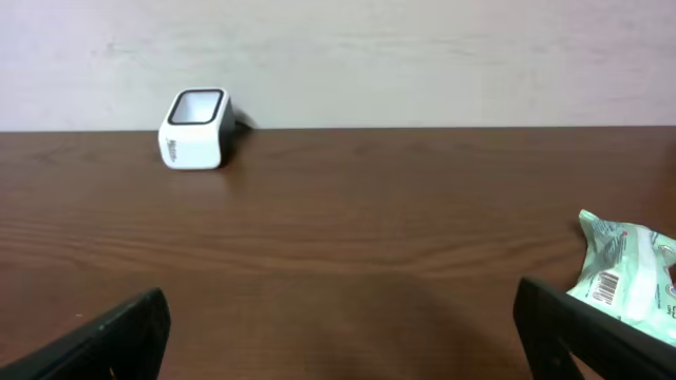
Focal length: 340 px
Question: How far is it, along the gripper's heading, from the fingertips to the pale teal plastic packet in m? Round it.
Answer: 0.14

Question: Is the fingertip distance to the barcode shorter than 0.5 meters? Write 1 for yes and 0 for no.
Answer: 1

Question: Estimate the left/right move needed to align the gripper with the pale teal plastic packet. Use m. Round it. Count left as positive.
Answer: -0.22

